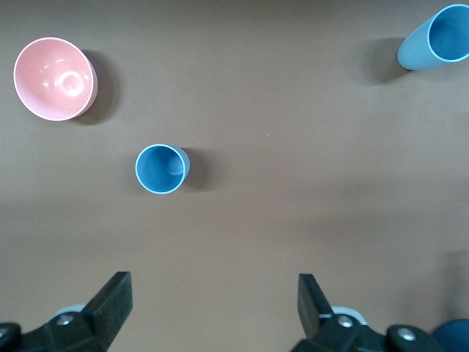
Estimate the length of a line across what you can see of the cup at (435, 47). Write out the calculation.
Real span ≈ 7.1 cm
Edge pixels: (429, 18), (440, 65)
Span in pixels = √((440 − 429)² + (65 − 18)²) = 48 px
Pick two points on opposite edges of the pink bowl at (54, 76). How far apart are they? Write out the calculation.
Real span ≈ 13.2 cm
Edge pixels: (27, 107), (81, 52)
Span in pixels = √((81 − 27)² + (107 − 52)²) = 77 px
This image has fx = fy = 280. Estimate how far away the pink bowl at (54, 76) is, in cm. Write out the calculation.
Depth = focal length × real span ÷ span in pixels = 280 × 13.2 ÷ 77 = 48.0 cm
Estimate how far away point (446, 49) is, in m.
0.471
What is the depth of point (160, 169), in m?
0.528
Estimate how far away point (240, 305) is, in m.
0.593
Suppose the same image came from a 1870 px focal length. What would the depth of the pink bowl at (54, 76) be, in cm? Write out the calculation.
Depth = focal length × real span ÷ span in pixels = 1870 × 13.2 ÷ 77 = 320.6 cm
